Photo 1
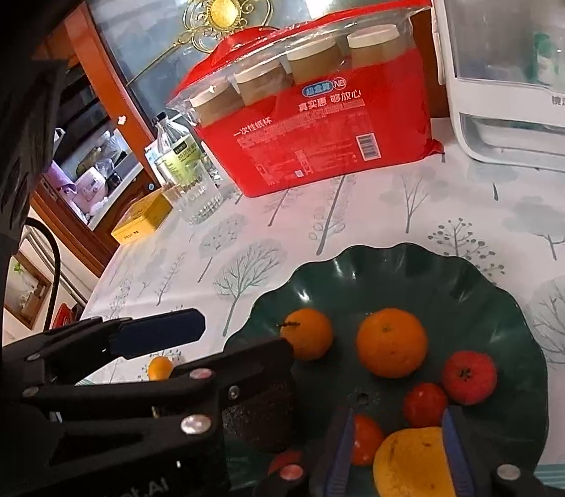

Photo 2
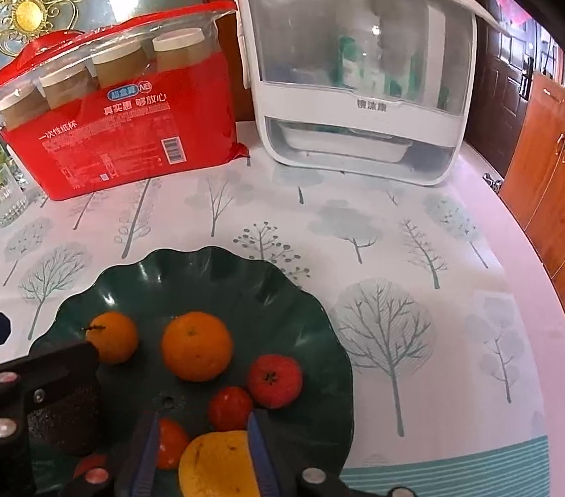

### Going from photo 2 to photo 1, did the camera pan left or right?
Left

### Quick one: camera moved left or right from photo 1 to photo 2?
Right

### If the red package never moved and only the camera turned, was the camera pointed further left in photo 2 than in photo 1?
No

